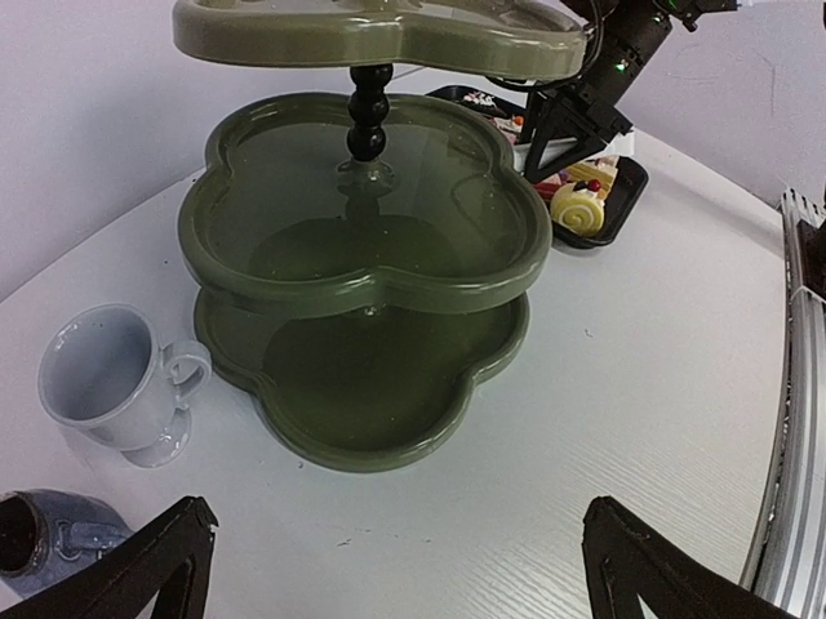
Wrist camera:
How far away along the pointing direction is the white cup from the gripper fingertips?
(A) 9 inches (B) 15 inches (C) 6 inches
C
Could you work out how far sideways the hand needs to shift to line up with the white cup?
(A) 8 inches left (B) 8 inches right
A
